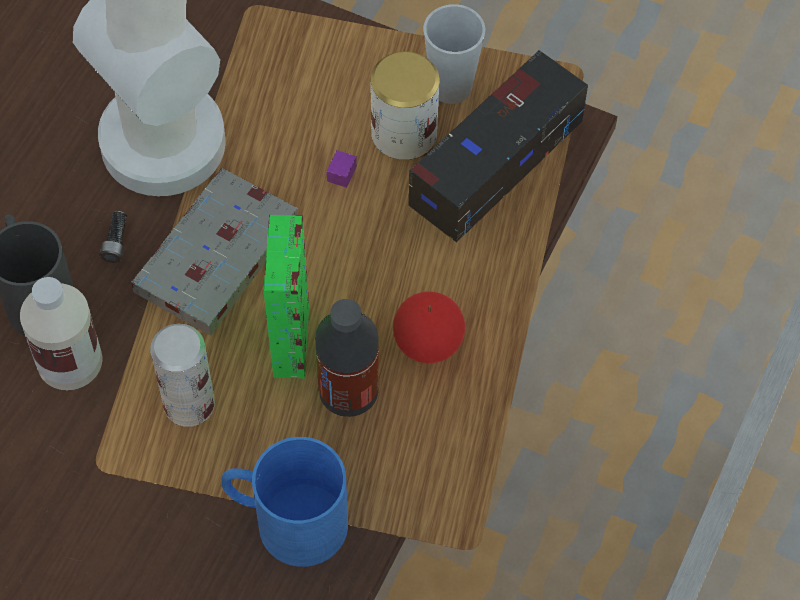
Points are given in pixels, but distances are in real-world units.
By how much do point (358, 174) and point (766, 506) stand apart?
0.89 meters

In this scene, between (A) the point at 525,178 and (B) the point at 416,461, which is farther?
(A) the point at 525,178

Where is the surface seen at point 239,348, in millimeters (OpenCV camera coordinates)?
(-169, 51, 1983)

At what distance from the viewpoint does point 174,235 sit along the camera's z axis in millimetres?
2023

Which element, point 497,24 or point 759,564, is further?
point 497,24

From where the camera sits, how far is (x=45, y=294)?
184.1 cm

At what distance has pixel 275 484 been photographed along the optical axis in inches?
73.91

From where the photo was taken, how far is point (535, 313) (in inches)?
109.44

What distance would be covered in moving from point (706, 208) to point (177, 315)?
44.61 inches

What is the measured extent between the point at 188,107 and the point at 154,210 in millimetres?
148

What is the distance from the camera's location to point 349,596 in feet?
6.08

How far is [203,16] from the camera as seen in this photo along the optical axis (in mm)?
2196

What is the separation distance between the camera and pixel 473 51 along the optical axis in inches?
80.56

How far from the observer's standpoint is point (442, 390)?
1.96 m

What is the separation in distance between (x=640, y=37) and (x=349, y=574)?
56.04 inches

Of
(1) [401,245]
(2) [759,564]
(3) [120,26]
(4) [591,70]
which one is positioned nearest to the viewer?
(3) [120,26]

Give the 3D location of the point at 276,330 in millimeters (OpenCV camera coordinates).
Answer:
(-123, 30, 1874)
